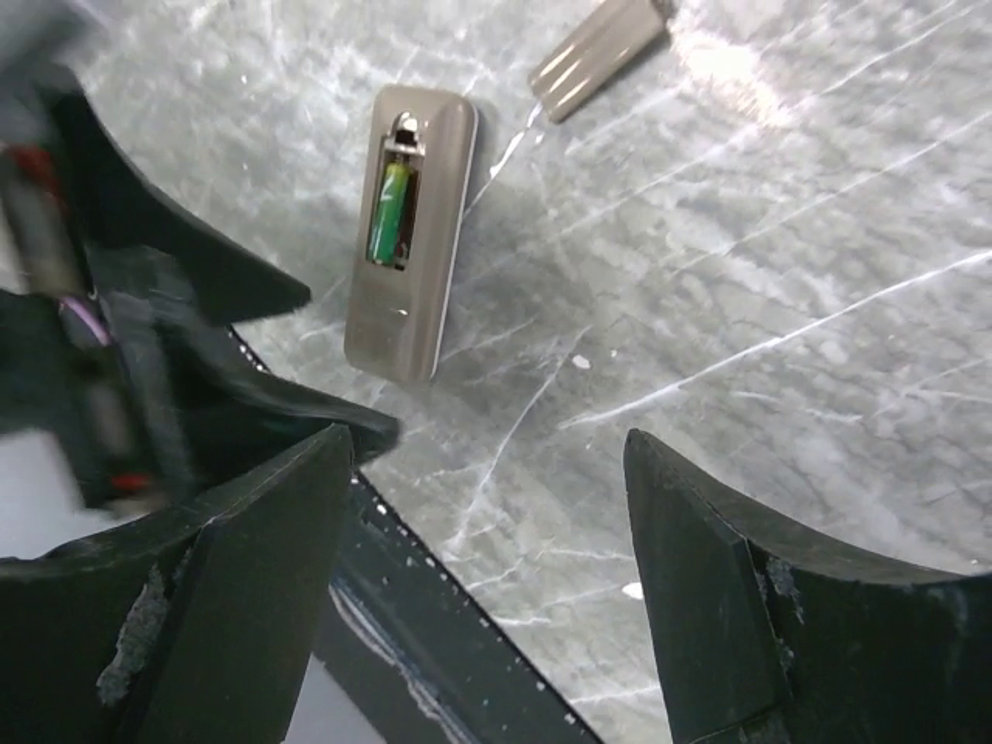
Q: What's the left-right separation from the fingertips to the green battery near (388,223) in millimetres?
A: It's 48 millimeters left.
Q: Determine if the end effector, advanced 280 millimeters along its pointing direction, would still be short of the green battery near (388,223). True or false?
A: False
